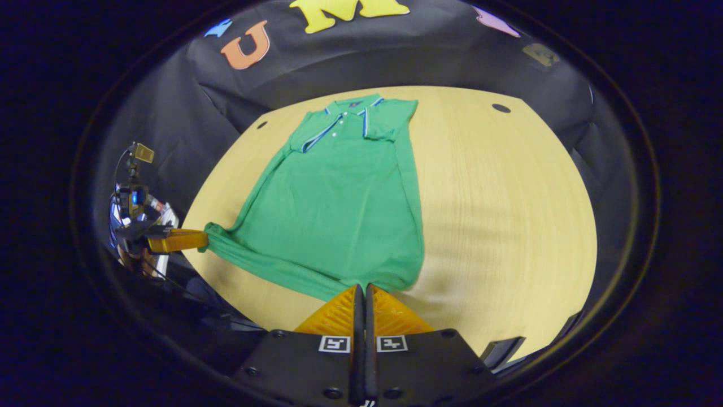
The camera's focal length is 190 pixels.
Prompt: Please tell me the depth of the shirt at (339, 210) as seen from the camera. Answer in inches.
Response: 10.3

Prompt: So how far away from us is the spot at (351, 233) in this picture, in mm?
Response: 235

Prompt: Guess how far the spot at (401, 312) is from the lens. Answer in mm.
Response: 92

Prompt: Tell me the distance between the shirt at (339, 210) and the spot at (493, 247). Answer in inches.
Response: 8.6

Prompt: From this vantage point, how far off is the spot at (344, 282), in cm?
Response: 19.6

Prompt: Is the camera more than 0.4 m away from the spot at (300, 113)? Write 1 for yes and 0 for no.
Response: 1

